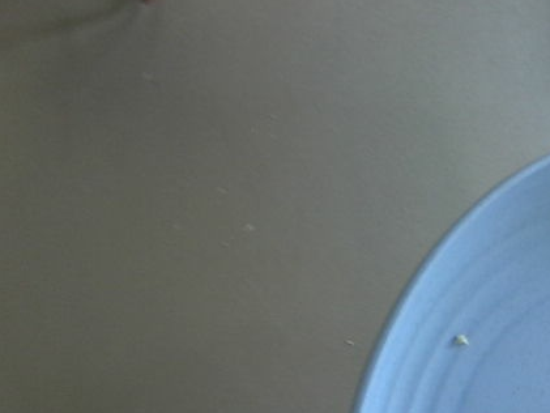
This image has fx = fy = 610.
Measured from the camera, the spot at pixel [194, 282] is 26.3 cm away.
Of the spot at pixel [392, 157] and the spot at pixel [490, 226], the more remote from the camera is the spot at pixel [392, 157].
Between the spot at pixel [24, 260] and the spot at pixel [495, 132], the greater distance from the camera belongs to the spot at pixel [495, 132].
The distance from the camera to the spot at pixel [241, 66] is 27.8 cm.
The distance between the lens and the spot at pixel [247, 298] is 27.0 cm.
Between the spot at pixel [490, 226] and the spot at pixel [194, 282], the distance is 13.2 cm.
